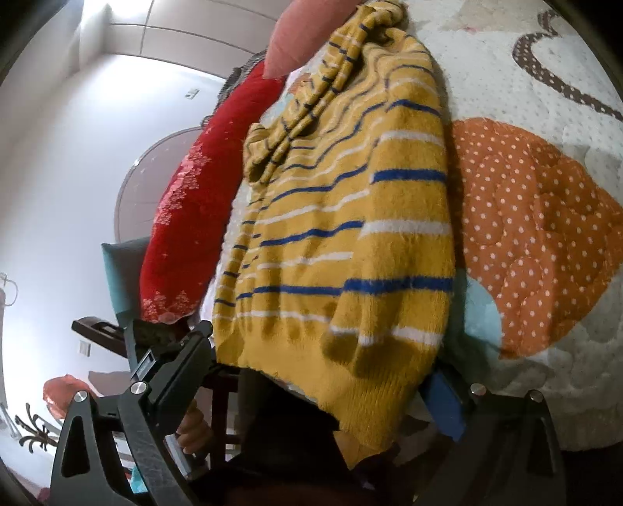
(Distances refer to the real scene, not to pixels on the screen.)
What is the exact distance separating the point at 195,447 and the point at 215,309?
7.37 inches

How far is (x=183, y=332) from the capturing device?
25.42 inches

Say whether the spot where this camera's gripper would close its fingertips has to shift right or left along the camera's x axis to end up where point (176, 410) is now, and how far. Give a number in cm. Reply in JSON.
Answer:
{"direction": "left", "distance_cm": 5.0}

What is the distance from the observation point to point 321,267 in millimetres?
139

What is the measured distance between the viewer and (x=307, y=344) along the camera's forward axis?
0.147m

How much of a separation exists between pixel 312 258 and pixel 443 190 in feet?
0.298

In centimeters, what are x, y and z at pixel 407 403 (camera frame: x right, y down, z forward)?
(4.2, 5.7, 8.3)

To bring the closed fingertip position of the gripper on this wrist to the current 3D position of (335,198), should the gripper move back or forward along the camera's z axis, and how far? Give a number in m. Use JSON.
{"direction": "forward", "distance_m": 0.023}

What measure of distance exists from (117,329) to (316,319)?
0.836 meters

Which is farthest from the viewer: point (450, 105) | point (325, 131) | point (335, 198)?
point (325, 131)

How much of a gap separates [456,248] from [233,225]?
1.696 ft

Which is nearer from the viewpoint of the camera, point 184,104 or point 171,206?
point 171,206

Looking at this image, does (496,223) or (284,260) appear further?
(284,260)

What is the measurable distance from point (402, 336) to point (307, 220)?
10.3 cm

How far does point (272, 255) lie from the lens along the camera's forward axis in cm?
19.1

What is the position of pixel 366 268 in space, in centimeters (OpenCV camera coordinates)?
(2.2, 0.0, 8.9)

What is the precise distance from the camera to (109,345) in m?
0.461

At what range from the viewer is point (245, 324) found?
23.6 centimetres

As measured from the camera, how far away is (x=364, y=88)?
0.512 ft

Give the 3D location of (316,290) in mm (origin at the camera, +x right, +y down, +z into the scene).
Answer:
(5, 13, 141)

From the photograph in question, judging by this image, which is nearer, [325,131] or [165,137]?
[325,131]

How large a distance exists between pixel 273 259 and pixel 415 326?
0.428ft

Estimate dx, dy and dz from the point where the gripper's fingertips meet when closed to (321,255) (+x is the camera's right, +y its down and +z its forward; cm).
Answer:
(0.7, -4.4, 1.3)

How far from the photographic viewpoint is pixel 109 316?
1080 millimetres

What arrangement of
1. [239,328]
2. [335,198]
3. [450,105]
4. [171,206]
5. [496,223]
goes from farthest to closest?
[171,206] > [239,328] > [335,198] > [450,105] > [496,223]

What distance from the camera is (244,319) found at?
0.238 metres

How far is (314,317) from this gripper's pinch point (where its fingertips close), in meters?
0.017
